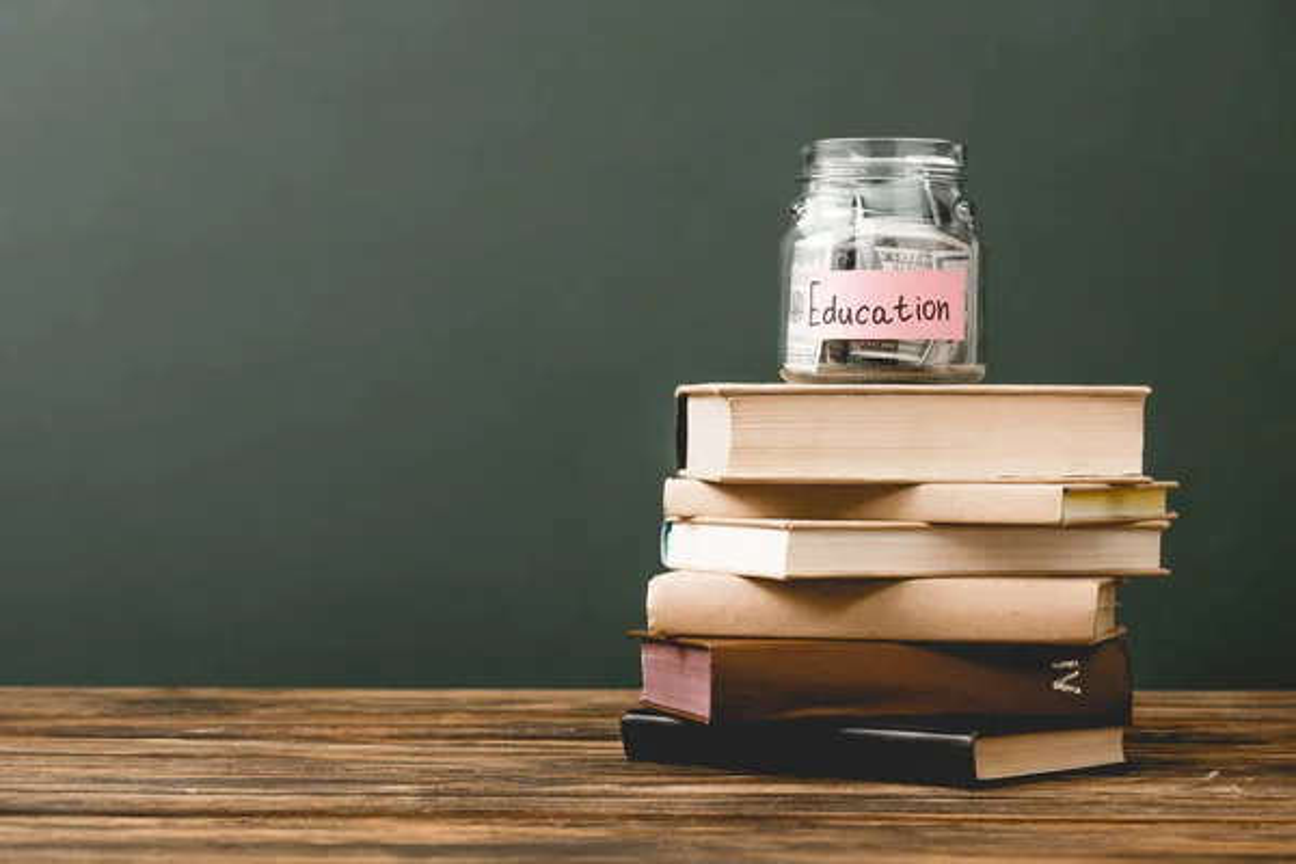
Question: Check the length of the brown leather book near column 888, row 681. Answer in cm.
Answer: 21.1

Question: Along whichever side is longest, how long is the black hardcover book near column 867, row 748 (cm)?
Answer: 21.7

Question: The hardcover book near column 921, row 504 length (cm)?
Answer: 22.4

